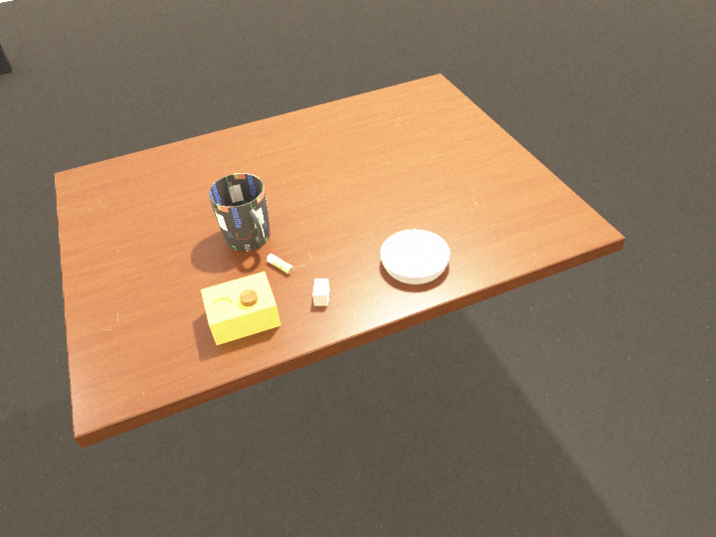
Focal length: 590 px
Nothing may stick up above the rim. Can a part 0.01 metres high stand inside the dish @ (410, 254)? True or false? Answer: True
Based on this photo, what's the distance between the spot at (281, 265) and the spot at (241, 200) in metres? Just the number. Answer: 0.15
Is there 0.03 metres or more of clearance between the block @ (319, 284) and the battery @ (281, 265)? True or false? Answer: True
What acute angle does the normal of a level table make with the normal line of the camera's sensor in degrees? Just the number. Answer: 45
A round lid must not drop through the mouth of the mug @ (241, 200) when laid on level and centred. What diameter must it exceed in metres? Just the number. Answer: 0.09
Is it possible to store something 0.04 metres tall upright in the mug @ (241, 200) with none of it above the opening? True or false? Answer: True
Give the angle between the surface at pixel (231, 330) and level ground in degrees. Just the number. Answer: 90
